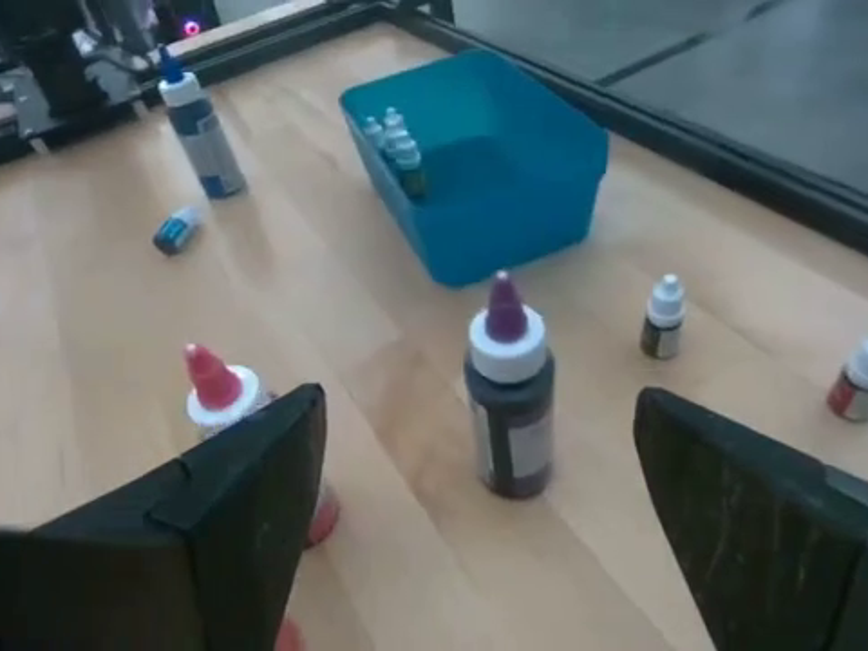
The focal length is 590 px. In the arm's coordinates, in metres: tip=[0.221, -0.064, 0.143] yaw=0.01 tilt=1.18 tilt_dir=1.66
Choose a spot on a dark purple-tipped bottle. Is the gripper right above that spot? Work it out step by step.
Dark purple-tipped bottle: at (509, 402)
Spot straight below the gripper: below the picture
Error right in the picture ~ 0.004 m
Error up in the picture ~ 0.069 m
Picture right, in the arm's axes = (cos(yaw), sin(yaw)) = (cos(0.01), sin(0.01)) = (1.000, 0.010)
Picture up, in the arm's axes = (-sin(yaw), cos(yaw)) = (-0.010, 1.000)
Move = error right * picture right + error up * picture up = 0.004 * (1.000, 0.010) + 0.069 * (-0.010, 1.000) = (0.003, 0.069) m
Target = tip + move = (0.221, -0.064) + (0.003, 0.069) = (0.224, 0.005) m
Length of the move = sqrt(0.003**2 + 0.069**2) = 0.069 m
Lined up (within 0.02 m)? 0.069 >= 0.02, so no
